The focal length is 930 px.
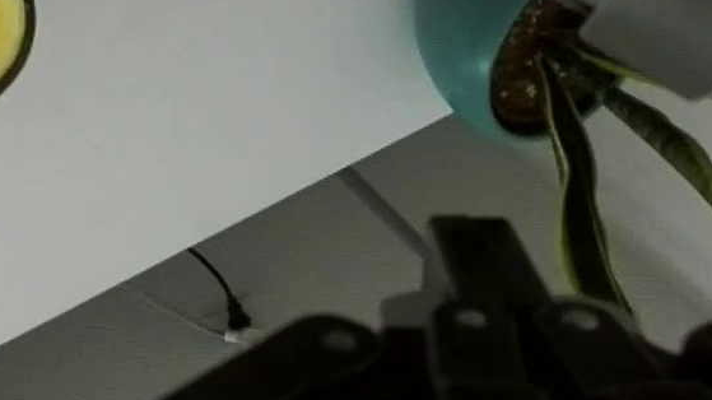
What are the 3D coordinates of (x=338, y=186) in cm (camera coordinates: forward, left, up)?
(121.3, 2.4, 1.8)

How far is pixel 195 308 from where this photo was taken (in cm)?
114.4

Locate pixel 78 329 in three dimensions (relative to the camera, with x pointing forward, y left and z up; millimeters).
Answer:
(1142, 343, -159)

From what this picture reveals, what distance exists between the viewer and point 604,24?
0.20 meters

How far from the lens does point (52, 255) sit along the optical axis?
0.61 metres

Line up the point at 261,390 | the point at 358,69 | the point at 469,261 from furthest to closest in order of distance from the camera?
the point at 358,69, the point at 469,261, the point at 261,390

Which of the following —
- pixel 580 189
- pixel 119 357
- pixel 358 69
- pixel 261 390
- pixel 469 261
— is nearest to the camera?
pixel 261 390

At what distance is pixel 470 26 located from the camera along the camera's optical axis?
0.56m

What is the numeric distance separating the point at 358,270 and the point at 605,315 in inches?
40.73

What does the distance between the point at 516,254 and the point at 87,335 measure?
3.473ft

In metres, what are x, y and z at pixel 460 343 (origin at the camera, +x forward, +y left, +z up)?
(0.123, -0.013, -0.019)

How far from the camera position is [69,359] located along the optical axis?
1125mm

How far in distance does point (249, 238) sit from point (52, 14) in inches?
27.46

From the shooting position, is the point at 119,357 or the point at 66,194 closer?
the point at 66,194

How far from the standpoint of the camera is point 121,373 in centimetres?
111.4

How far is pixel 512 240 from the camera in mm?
160

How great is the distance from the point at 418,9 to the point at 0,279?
0.32m

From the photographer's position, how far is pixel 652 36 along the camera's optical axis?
196 millimetres

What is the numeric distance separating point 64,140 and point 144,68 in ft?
0.22

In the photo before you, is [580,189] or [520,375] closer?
[520,375]

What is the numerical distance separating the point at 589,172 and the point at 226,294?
689mm

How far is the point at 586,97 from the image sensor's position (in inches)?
24.00
